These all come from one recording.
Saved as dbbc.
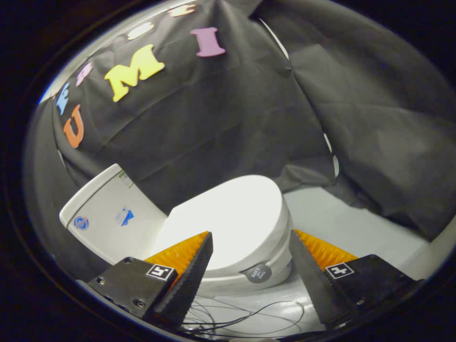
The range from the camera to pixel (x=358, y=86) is 305 mm.
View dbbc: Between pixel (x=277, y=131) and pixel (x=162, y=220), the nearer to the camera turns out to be pixel (x=162, y=220).
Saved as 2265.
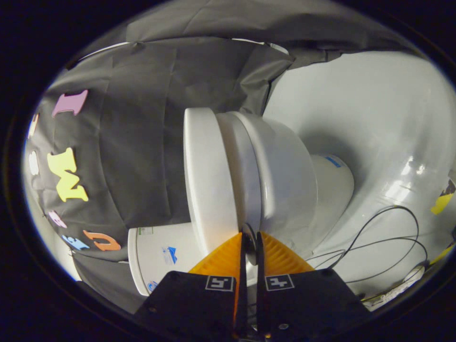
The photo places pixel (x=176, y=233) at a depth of 517 mm.
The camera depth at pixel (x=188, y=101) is 778 mm.
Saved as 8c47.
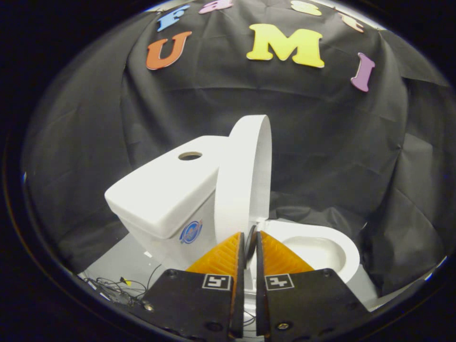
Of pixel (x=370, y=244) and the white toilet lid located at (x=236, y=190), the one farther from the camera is pixel (x=370, y=244).
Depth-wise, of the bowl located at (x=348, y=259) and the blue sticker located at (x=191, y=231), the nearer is the blue sticker.
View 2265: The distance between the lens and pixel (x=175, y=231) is 525 mm.
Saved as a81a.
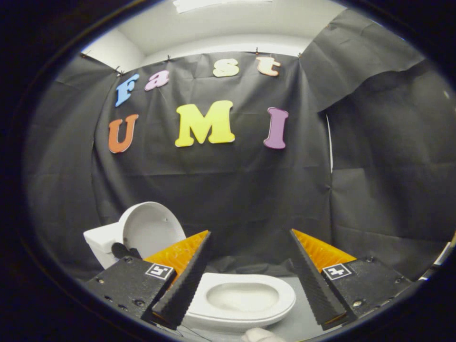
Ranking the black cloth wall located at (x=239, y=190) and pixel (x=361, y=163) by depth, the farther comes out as the black cloth wall located at (x=239, y=190).
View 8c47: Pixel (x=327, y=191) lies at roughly 910 mm from the camera.
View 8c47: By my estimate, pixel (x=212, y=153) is 341 mm from the camera.
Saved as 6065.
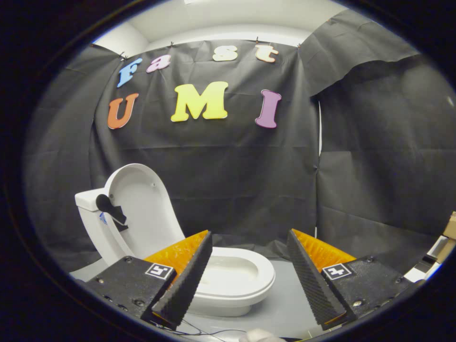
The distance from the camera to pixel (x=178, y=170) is 1032 mm.
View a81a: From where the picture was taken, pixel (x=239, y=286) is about 414 mm away.
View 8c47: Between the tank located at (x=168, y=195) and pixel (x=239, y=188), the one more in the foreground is pixel (x=239, y=188).
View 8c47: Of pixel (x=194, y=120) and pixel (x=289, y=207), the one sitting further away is pixel (x=289, y=207).
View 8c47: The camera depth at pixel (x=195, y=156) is 357 mm.
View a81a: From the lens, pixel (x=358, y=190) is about 568 mm away.
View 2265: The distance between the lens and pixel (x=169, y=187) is 984 mm.
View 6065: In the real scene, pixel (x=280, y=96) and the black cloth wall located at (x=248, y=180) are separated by 727 mm, point to point.
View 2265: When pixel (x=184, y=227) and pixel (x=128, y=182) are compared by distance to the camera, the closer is pixel (x=184, y=227).
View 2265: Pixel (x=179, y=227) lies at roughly 548 mm from the camera.
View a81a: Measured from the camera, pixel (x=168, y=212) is 528 mm away.
